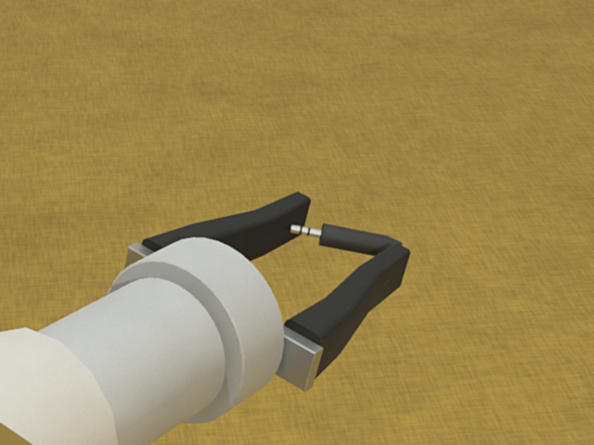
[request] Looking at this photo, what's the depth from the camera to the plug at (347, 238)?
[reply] about 25.3 inches
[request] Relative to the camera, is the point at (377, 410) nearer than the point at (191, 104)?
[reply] yes
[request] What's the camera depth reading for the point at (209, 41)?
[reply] about 56.5 inches
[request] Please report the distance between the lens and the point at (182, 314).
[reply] about 20.6 inches
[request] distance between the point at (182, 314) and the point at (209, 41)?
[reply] about 36.9 inches
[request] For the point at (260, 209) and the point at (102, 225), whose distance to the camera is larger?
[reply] the point at (102, 225)
